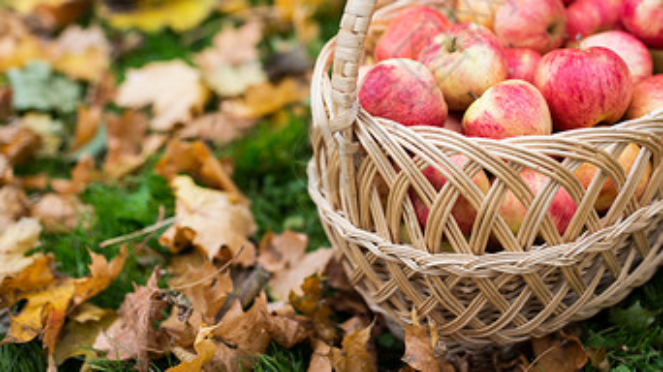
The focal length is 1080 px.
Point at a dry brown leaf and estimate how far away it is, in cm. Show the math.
Pixel: (210, 223)
Edges: (171, 185), (254, 250)
Size in pixels = sqrt((254 - 171)^2 + (250 - 185)^2) = 105 px
Real size ≈ 7.5 cm
Distance = focal length * real size / size in pixels = 1080 * 7.5 / 105 = 77.1 cm
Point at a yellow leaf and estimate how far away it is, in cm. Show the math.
Pixel: (165, 12)
Edges: (103, 18), (216, 4)
Size in pixels = sqrt((216 - 103)^2 + (18 - 4)^2) = 114 px
Real size ≈ 11.2 cm
Distance = focal length * real size / size in pixels = 1080 * 11.2 / 114 = 106.1 cm
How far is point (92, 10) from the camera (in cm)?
110.4
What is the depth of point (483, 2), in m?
0.776
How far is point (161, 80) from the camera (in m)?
0.944
